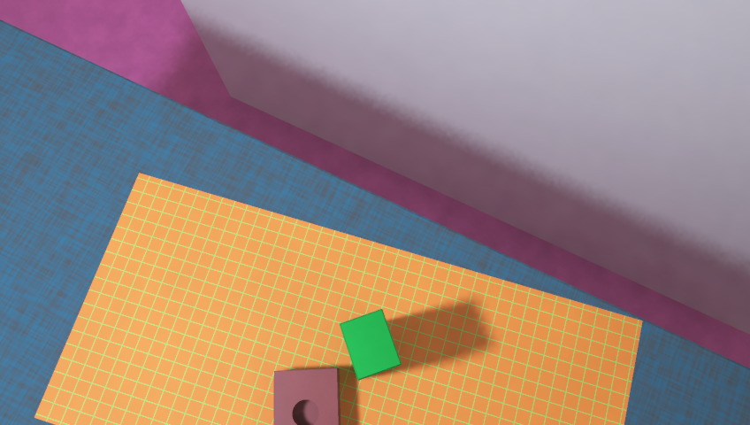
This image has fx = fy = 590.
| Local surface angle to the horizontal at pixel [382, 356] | 0° |
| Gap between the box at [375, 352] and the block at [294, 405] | 13 millimetres |
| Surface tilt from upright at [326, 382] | 90° |
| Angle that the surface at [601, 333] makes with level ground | 0° |
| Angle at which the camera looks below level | 75° |
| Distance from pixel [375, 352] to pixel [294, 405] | 101 millimetres |
